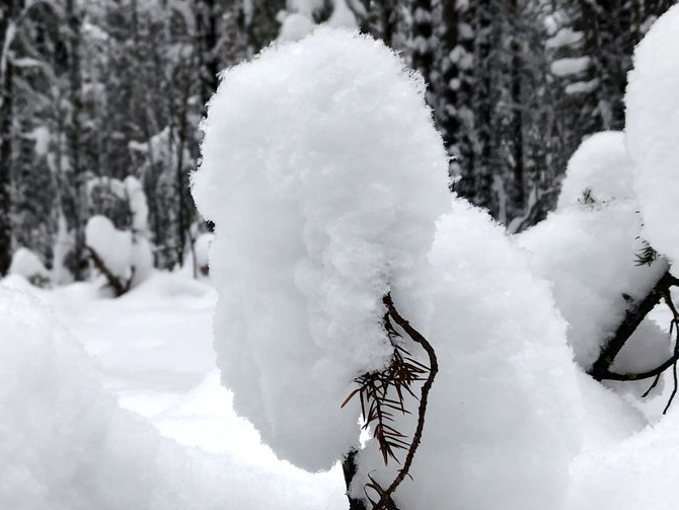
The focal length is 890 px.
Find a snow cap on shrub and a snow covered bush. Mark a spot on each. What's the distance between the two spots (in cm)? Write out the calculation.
Snow cap on shrub: pixel (314, 227), depth ≈ 64.5 cm
Snow covered bush: pixel (382, 330), depth ≈ 63.4 cm
Gap across the image ≈ 8.7 cm
Depth gap = 64.5 − 63.4 = 1.1 cm
Total distance = √(gap across the image² + depth gap²) = √(8.7² + 1.1²) = 8.8 cm
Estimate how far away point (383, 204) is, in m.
0.634
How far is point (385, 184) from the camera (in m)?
0.636
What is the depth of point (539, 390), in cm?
68.4
